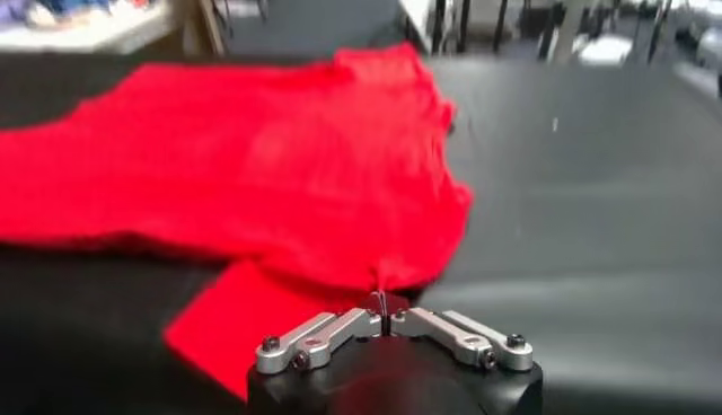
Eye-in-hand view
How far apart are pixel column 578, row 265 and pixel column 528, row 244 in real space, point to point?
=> 4 centimeters
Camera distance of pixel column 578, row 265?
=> 29 centimeters
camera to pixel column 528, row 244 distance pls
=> 31 centimeters
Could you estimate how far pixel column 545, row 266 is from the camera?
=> 29 centimeters
